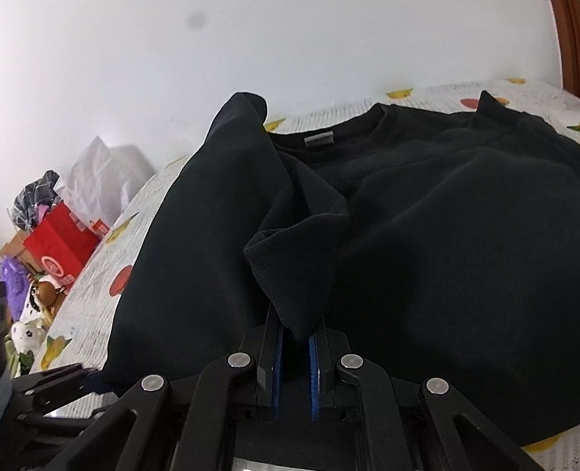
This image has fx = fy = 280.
Which of the white plastic bag or pixel <233, 409> is the shorter distance from the camera? Answer: Pixel <233, 409>
How far does pixel <117, 445> lie from the point of view of this shot, in inches? Answer: 1.9 in
Locate a red bag and estimate the distance from the camera (inches). Answer: <59, 244>, 22.4 in
So how far away from us is pixel <420, 150> in this picture, in inches? Answer: 9.6 in
